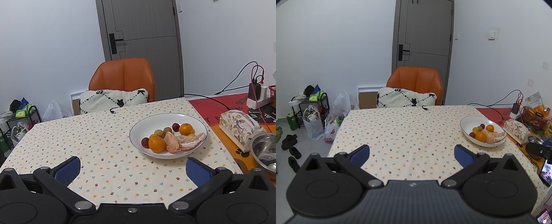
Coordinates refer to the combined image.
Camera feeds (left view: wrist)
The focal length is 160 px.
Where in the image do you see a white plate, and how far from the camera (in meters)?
(143, 125), 0.504 meters

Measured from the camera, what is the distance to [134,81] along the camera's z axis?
3.673 feet

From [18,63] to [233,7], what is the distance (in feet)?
7.520

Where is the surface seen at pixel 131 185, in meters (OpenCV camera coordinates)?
(-0.013, 0.158, 0.331)

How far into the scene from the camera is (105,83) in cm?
116.7

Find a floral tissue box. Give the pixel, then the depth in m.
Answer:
(238,128), 0.382 m

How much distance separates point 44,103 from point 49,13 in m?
1.131

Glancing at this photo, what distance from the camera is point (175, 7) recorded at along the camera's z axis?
5.386ft

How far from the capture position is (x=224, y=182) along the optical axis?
0.225ft

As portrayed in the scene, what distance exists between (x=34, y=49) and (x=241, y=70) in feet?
6.923

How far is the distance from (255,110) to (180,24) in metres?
1.517

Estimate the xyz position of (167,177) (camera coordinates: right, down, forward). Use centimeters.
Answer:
(6.6, 14.4, 33.9)

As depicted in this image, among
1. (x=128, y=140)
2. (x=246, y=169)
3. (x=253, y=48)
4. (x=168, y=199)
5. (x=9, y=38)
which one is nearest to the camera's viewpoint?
(x=168, y=199)

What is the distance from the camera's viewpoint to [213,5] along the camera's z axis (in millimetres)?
972

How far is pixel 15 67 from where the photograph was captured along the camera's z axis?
5.361 ft

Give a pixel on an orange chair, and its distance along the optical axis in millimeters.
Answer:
[123, 78], 1163 millimeters

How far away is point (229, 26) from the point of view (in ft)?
2.927

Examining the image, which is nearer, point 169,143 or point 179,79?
point 169,143

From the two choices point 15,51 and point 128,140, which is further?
point 15,51

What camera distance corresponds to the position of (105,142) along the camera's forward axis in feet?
1.623
